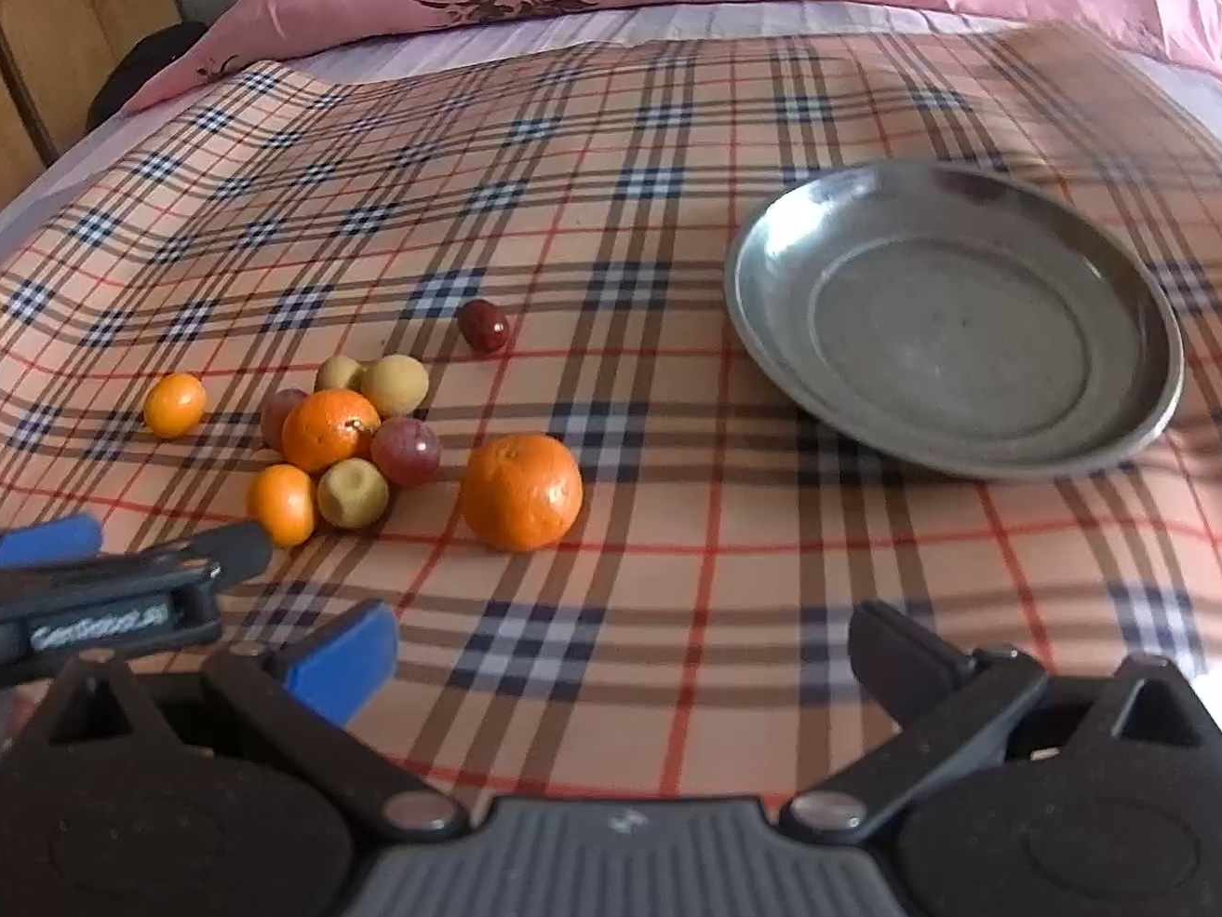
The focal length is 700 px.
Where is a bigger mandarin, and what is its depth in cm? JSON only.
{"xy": [524, 487], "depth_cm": 22.9}
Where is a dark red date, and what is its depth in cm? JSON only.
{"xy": [482, 323], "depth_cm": 31.1}
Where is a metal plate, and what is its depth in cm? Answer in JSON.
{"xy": [947, 314], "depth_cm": 29.6}
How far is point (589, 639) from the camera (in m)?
0.203
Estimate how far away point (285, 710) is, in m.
0.071
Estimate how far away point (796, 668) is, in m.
0.178
